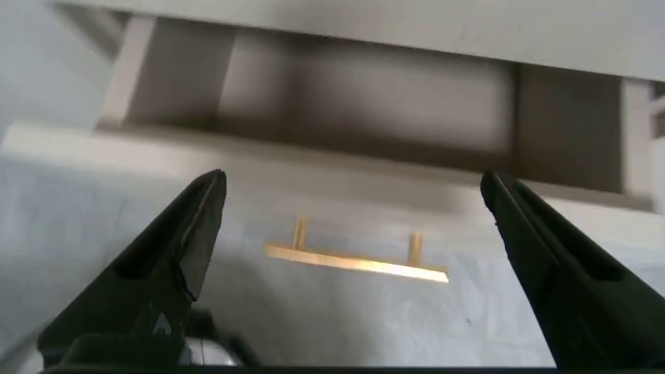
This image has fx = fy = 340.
Tell me the distance from the viewpoint to the surface at (274, 331). 26.5 inches
Tell me the distance from the viewpoint to the surface at (115, 95). 9.9 inches
Tell me the distance from the viewpoint to the surface at (445, 105). 14.8 inches
Tell me the distance from the viewpoint to the surface at (23, 320). 26.7 inches
Tell me the distance from the viewpoint to the surface at (489, 143). 14.6 inches
Tell me the distance from the viewpoint to the surface at (437, 314). 26.5 inches
